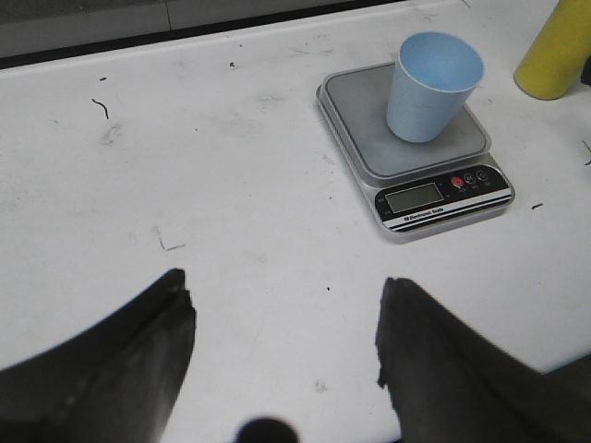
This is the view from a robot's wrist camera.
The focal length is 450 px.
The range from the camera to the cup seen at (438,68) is 43 cm.
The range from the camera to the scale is 44 cm.
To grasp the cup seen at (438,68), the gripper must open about 7 cm.
